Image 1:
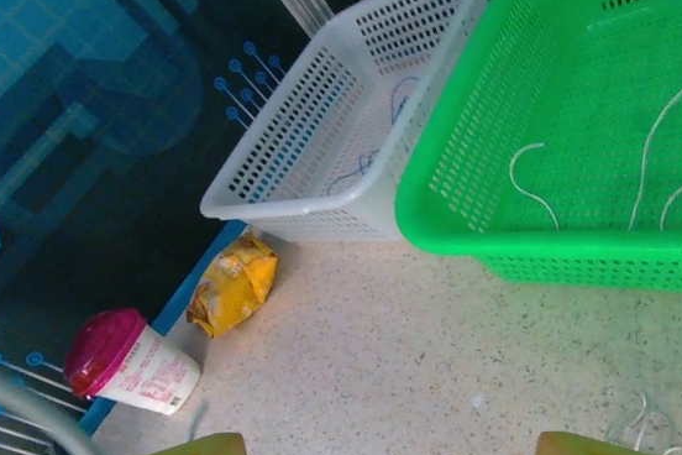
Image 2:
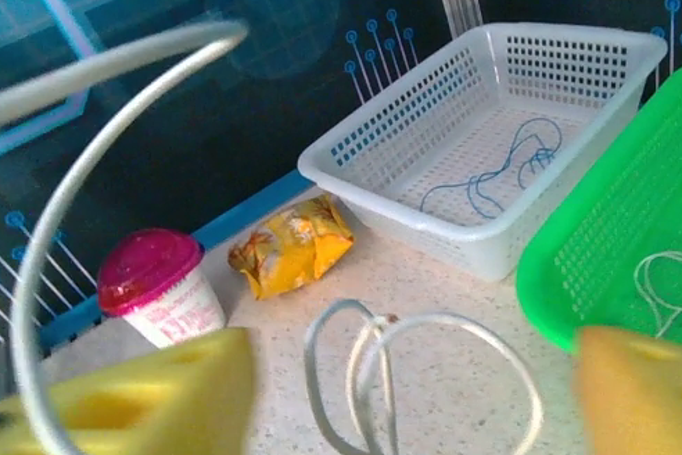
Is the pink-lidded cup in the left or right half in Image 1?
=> Left.
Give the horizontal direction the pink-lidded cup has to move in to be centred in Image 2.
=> Right.
